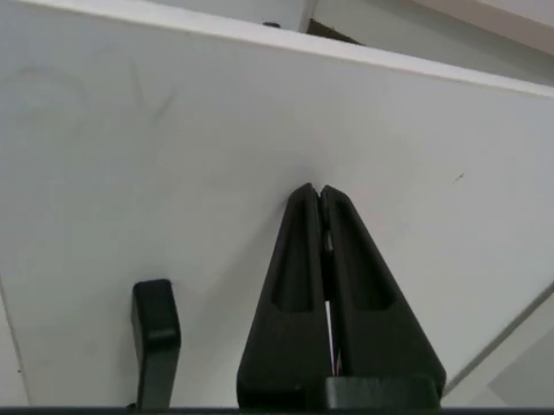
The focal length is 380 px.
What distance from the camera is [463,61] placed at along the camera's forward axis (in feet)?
1.147

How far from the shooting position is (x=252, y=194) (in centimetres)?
11.6

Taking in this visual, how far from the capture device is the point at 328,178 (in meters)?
0.123

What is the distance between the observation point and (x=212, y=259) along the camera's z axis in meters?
0.122

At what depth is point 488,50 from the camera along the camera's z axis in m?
0.329

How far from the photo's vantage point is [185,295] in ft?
0.414

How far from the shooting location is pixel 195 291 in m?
0.127

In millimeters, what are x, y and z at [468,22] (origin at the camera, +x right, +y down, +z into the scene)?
(175, -170, 330)

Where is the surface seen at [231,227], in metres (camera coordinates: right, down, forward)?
(-0.014, 0.007, 0.118)

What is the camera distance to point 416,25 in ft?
1.231

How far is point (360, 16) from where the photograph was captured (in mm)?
421

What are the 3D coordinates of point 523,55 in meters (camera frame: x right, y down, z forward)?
(0.213, -0.131, 0.308)
